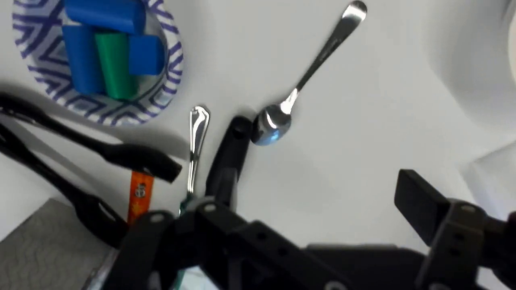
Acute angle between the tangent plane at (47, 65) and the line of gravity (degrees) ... 38
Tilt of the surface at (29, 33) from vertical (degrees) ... 46
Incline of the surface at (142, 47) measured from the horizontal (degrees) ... 15
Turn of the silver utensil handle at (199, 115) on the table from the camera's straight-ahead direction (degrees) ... 8
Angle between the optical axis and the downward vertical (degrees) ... 28
